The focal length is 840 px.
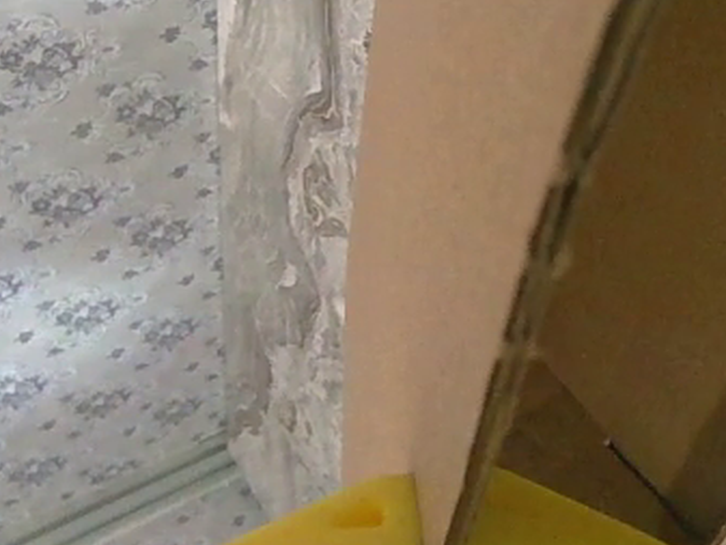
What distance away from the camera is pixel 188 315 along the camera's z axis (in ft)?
2.45

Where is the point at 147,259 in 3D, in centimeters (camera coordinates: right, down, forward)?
(-16.8, -1.1, 67.5)

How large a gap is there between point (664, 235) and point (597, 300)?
4.4 centimetres

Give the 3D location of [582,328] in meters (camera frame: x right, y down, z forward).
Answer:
(0.079, 0.020, 0.302)

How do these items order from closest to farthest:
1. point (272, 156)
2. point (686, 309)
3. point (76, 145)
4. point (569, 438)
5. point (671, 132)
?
point (671, 132), point (686, 309), point (569, 438), point (272, 156), point (76, 145)

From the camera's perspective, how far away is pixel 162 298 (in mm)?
715

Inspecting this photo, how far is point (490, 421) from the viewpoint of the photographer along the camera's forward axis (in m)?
0.06

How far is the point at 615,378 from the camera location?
0.30 meters

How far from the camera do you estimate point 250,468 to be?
0.79 metres

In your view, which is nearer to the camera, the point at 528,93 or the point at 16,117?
the point at 528,93

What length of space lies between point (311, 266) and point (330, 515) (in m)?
0.43

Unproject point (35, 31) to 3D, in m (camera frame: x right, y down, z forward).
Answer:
(-0.195, -0.144, 0.502)

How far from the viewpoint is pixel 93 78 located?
544mm

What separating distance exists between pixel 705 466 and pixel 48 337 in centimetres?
53.6

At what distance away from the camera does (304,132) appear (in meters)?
0.46

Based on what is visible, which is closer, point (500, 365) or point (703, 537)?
point (500, 365)

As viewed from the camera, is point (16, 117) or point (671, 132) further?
point (16, 117)

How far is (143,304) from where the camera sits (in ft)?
2.32

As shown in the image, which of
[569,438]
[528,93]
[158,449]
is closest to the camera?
[528,93]

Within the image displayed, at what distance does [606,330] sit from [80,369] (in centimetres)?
53.7

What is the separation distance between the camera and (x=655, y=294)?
0.26m

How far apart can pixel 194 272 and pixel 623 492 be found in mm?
481

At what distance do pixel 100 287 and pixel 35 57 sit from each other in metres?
0.21
